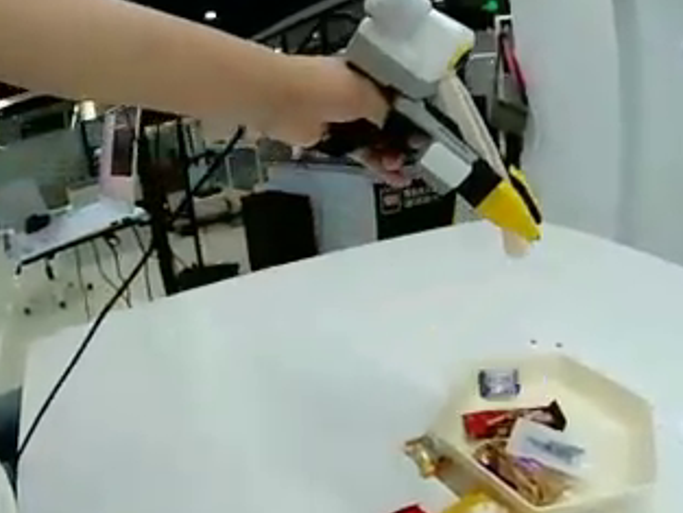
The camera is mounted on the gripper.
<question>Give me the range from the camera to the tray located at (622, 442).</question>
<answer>13.6 in</answer>
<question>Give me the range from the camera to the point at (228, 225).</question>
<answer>181.3 in</answer>
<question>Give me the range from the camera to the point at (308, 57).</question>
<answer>12.1 in</answer>
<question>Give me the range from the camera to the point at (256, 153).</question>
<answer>186.2 in</answer>
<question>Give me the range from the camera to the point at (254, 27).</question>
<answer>204.4 in</answer>
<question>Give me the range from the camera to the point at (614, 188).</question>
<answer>82.3 in</answer>
